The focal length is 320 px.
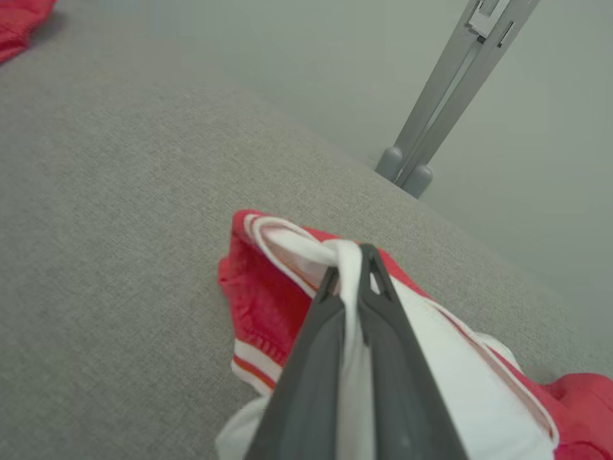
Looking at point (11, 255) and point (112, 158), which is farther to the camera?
point (112, 158)

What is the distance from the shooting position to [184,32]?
72.8 cm

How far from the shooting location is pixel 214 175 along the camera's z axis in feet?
0.881

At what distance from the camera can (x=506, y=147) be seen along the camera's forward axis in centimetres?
48.8

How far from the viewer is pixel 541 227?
20.64 inches

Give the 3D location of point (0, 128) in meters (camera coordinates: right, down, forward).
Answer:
(-0.228, -0.076, 0.251)

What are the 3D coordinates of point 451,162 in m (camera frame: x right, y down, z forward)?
(0.270, -0.125, 0.558)

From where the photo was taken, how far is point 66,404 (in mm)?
161

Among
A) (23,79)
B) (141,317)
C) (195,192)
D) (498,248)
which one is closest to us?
(141,317)

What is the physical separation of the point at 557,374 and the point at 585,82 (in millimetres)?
398

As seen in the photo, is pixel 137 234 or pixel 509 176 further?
pixel 509 176

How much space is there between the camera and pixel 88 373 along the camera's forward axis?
170mm

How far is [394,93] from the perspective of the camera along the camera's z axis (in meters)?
0.545

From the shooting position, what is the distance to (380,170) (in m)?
0.642

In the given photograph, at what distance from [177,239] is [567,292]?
704 mm

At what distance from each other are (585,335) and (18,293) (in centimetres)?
44.1

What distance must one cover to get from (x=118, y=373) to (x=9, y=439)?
4.9 centimetres
